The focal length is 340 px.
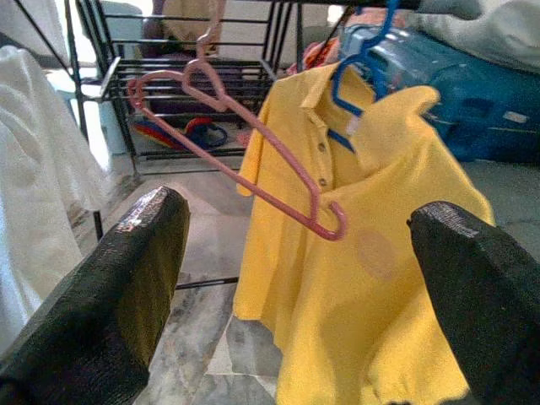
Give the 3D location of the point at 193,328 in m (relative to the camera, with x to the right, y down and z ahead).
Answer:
(-0.197, 0.345, 0.881)

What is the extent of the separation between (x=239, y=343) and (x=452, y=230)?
86.8 cm

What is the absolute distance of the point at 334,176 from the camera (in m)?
0.425

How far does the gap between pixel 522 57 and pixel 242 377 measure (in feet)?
2.972

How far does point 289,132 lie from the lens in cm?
47.1

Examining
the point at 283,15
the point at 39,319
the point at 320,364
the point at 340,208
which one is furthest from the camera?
the point at 283,15

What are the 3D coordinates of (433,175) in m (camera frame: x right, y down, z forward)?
(0.149, -0.019, 0.309)

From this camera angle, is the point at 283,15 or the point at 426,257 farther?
the point at 283,15

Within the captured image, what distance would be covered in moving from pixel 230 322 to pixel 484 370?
2.936ft

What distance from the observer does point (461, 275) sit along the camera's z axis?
0.253 feet

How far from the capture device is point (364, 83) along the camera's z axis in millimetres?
394

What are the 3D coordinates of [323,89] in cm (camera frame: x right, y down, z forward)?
(6.5, -12.7, 40.7)

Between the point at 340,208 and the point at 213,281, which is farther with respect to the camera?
the point at 213,281

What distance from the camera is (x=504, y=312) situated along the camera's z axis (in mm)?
65

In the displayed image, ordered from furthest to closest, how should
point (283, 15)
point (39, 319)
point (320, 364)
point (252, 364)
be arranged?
point (283, 15) → point (252, 364) → point (320, 364) → point (39, 319)

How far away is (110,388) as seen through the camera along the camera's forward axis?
6.2cm

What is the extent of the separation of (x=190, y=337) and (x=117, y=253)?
34.86 inches

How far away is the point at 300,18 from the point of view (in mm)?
1041

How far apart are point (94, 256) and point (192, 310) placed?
0.924 meters

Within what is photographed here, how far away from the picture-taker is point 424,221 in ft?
0.300

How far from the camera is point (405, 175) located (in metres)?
0.325

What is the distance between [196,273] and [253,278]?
1.273 feet

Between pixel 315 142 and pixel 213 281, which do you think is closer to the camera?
pixel 315 142
